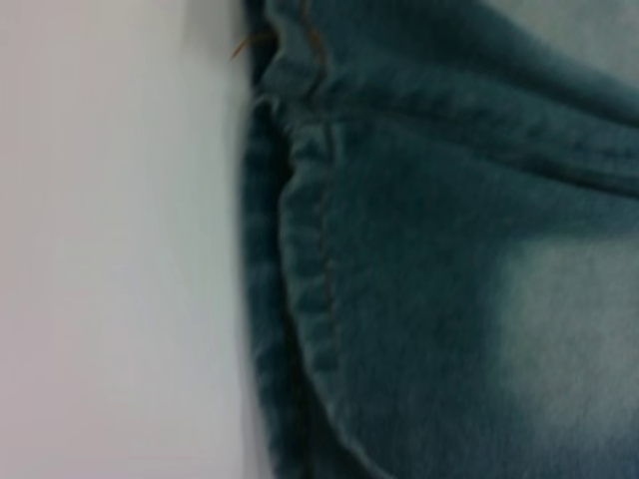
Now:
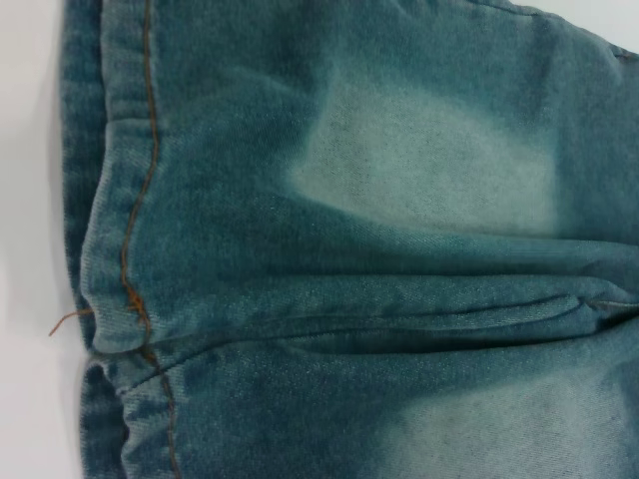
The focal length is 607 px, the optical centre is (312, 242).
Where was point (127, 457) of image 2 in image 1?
[285, 200]
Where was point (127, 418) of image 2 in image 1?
[294, 156]
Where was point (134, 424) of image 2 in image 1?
[299, 163]
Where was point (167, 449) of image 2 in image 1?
[317, 207]
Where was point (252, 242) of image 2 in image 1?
[413, 22]
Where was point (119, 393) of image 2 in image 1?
[287, 130]
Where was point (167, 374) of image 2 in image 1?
[329, 128]
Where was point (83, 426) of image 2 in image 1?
[243, 163]
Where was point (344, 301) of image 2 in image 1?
[496, 108]
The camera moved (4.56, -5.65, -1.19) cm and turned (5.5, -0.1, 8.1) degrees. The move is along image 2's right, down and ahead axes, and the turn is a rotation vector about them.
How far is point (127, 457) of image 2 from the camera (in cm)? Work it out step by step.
Match in image 1: (285, 200)
Lens distortion: small
With the camera's turn undone = (285, 200) rotated by (-5.5, 0.1, -8.1) degrees = (285, 262)
Disparity in y = 262 − 457 = -195 px
Pixels from centre = 262 − 242 = 20 px
Depth = (focal length × move down − pixels from centre × move ahead) ÷ disparity = (607 × (-5.65) − 20 × (-1.19)) ÷ (-195) = (-3429.55 − (-23.8)) ÷ (-195) = -3405.75 ÷ (-195) = 17.5 cm
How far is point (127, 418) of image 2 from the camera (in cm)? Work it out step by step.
Match in image 1: (294, 156)
Lens distortion: small
With the camera's turn undone = (294, 156) rotated by (-5.5, 0.1, -8.1) degrees = (287, 218)
Disparity in y = 218 − 418 = -200 px
Pixels from centre = 218 − 242 = -24 px
Depth = (focal length × move down − pixels from centre × move ahead) ÷ disparity = (607 × (-5.65) − (-24) × (-1.19)) ÷ (-200) = (-3429.55 − 28.56) ÷ (-200) = -3458.11 ÷ (-200) = 17.3 cm
